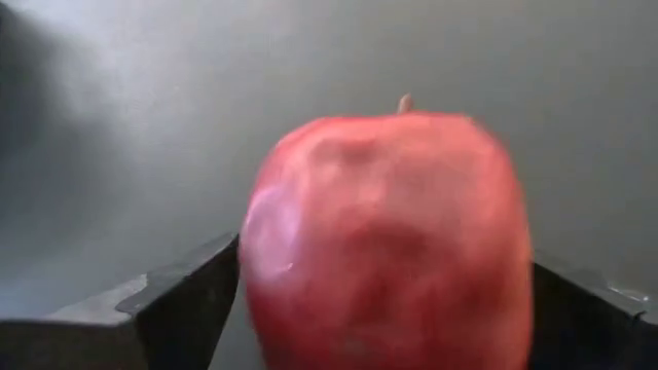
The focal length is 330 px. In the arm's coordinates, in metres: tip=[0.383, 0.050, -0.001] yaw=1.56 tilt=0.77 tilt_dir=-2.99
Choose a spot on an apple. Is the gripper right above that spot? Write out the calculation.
Apple: at (389, 242)
Spot straight below the gripper: (362, 246)
Offset right in the image ≈ 0.008 m
Offset up in the image ≈ -0.009 m
Image right, in the arm's axes = (cos(yaw), sin(yaw)) = (cos(1.56), sin(1.56)) = (0.011, 1.000)
Image up, in the arm's axes = (-sin(yaw), cos(yaw)) = (-1.000, 0.011)
Move = offset right × image right + offset up × image up = 0.008 × (0.011, 1.000) + (-0.009) × (-1.000, 0.011) = (0.009, 0.008) m
New position = tip + move = (0.383, 0.050) + (0.009, 0.008) = (0.392, 0.058) m
Length of the move = √(0.009² + 0.008²) = 0.012 m
Lined up (within 0.02 m)? 0.012 < 0.02, so yes
